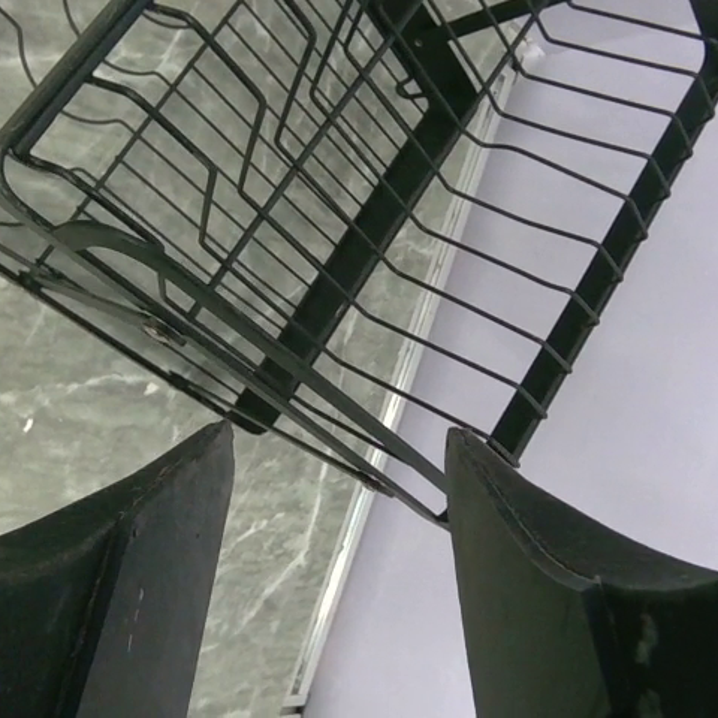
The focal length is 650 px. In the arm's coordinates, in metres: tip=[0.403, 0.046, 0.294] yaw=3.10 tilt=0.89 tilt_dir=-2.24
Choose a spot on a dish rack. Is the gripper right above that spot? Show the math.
Dish rack: at (196, 165)
Where the gripper would land: (66, 312)
Gap right in the picture ≈ 0.083 m
Gap up in the picture ≈ 0.087 m
Picture right, in the arm's axes = (cos(yaw), sin(yaw)) = (cos(3.10), sin(3.10)) = (-0.999, 0.042)
Picture up, in the arm's axes = (-sin(yaw), cos(yaw)) = (-0.042, -0.999)
Move = gap right × picture right + gap up × picture up = 0.083 × (-0.999, 0.042) + 0.087 × (-0.042, -0.999) = (-0.087, -0.083) m
Goal = tip + move = (0.403, 0.046) + (-0.087, -0.083) = (0.316, -0.037) m
Length of the move = √((-0.087)² + (-0.083)²) = 0.120 m
Lined up (within 0.02 m)? 0.120 ≥ 0.02, so no
